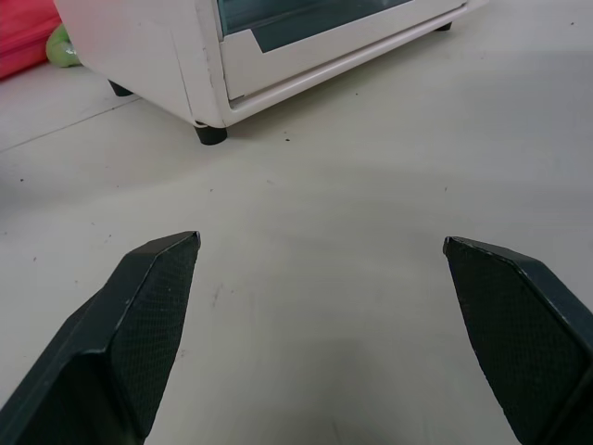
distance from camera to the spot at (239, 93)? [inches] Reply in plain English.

The estimated depth of the spot at (239, 93) from the camera is 8.4 inches.

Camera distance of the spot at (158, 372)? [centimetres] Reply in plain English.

The estimated depth of the spot at (158, 372) from the camera is 7.2 centimetres.

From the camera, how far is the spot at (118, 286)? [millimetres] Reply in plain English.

From where the picture was taken, the spot at (118, 286) is about 66 millimetres away.

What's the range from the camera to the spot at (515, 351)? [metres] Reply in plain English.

The spot at (515, 351) is at a depth of 0.071 metres.

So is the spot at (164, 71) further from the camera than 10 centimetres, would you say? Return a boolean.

True

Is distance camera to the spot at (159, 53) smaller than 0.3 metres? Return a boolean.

True

